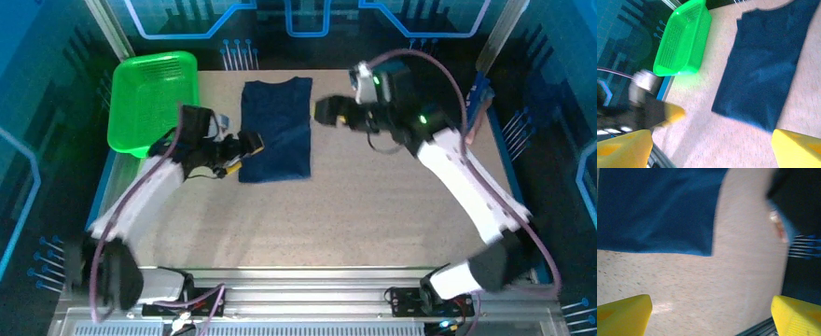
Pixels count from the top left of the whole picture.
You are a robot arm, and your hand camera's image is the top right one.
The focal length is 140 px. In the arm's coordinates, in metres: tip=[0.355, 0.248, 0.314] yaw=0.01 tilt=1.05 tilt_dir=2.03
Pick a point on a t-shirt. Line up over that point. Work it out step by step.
T-shirt: pixel (765, 70)
Where the gripper would land: (791, 144)
Gap right in the image ≈ -0.020 m
Gap up in the image ≈ 0.195 m
Image right, in the arm's axes = (cos(yaw), sin(yaw)) = (cos(0.01), sin(0.01)) = (1.000, 0.010)
Image up, in the arm's axes = (-sin(yaw), cos(yaw)) = (-0.010, 1.000)
Move = gap right × image right + gap up × image up = -0.020 × (1.000, 0.010) + 0.195 × (-0.010, 1.000) = (-0.022, 0.195) m
Target = tip + move = (0.355, 0.248) + (-0.022, 0.195) = (0.333, 0.443) m
Distance to move = √((-0.022)² + 0.195²) = 0.196 m
Already lined up (within 0.02 m)? 0.196 ≥ 0.02, so no
